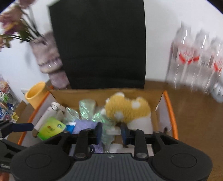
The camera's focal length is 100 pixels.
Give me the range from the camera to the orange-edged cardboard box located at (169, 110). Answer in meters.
about 0.180 meters
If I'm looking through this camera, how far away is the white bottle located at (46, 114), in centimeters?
about 23.4 centimeters
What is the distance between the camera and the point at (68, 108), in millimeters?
about 245 millimeters
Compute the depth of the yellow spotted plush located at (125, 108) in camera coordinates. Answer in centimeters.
about 20.8 centimeters
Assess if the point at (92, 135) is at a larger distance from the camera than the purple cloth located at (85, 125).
nope
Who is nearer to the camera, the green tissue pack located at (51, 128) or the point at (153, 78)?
the green tissue pack located at (51, 128)
